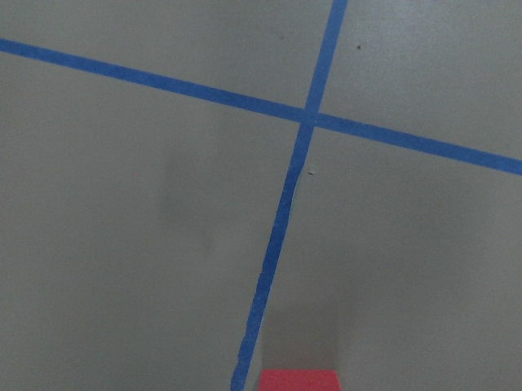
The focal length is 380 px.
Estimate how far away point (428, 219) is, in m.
0.247
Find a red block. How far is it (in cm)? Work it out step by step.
Pixel: (274, 379)
Endpoints: (260, 380), (338, 380)
Size in the image = 338 - 260 = 78 px
Physical size ~ 5.0 cm
Depth = focal length * physical size / size in the image = 380 * 5.0 / 78 = 24.4 cm
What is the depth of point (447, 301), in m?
0.246
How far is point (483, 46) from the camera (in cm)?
24.5
